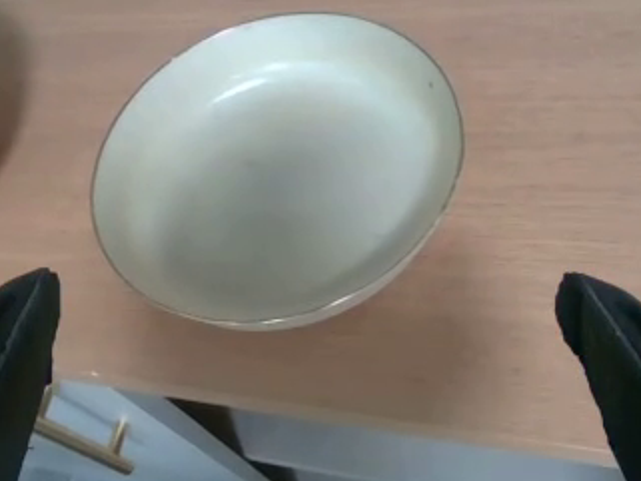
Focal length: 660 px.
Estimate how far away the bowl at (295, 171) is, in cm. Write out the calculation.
Real size ≈ 13.3 cm
Opposite edges: (94, 171), (458, 171)
Size in the image = 458 - 94 = 364 px
Depth = focal length · real size / size in the image = 660 · 13.3 / 364 = 24.1 cm
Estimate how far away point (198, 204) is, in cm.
25.6
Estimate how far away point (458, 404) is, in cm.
19.8
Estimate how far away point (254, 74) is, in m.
0.267
